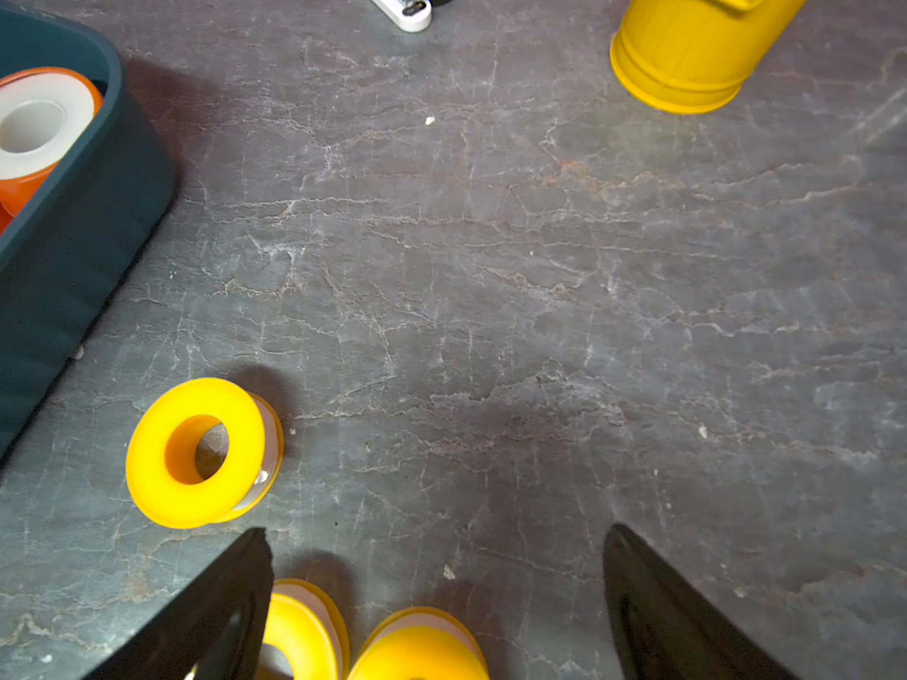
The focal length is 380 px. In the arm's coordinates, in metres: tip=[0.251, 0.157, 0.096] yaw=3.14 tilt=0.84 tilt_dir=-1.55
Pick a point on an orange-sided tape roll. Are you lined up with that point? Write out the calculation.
Orange-sided tape roll: pixel (21, 123)
Spot straight below the gripper: (439, 526)
Gap right in the picture ≈ -0.207 m
Gap up in the picture ≈ 0.173 m
Picture right, in the arm's axes = (cos(yaw), sin(yaw)) = (cos(3.14), sin(3.14)) = (-1.000, 0.002)
Picture up, in the arm's axes = (-sin(yaw), cos(yaw)) = (-0.002, -1.000)
Move = gap right × picture right + gap up × picture up = -0.207 × (-1.000, 0.002) + 0.173 × (-0.002, -1.000) = (0.207, -0.173) m
Target = tip + move = (0.251, 0.157) + (0.207, -0.173) = (0.458, -0.016) m
Distance to move = √(0.207² + (-0.173)²) = 0.270 m
Lined up (within 0.02 m)? 0.270 ≥ 0.02, so no
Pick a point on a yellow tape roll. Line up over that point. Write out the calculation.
Yellow tape roll: pixel (179, 499)
Spot straight below the gripper: (439, 526)
Gap right in the picture ≈ -0.106 m
Gap up in the picture ≈ 0.011 m
Picture right, in the arm's axes = (cos(yaw), sin(yaw)) = (cos(3.14), sin(3.14)) = (-1.000, 0.002)
Picture up, in the arm's axes = (-sin(yaw), cos(yaw)) = (-0.002, -1.000)
Move = gap right × picture right + gap up × picture up = -0.106 × (-1.000, 0.002) + 0.011 × (-0.002, -1.000) = (0.106, -0.011) m
Target = tip + move = (0.251, 0.157) + (0.106, -0.011) = (0.357, 0.146) m
Distance to move = √(0.106² + (-0.011)²) = 0.107 m
Lined up before moving (within 0.02 m)? 0.107 ≥ 0.02, so no
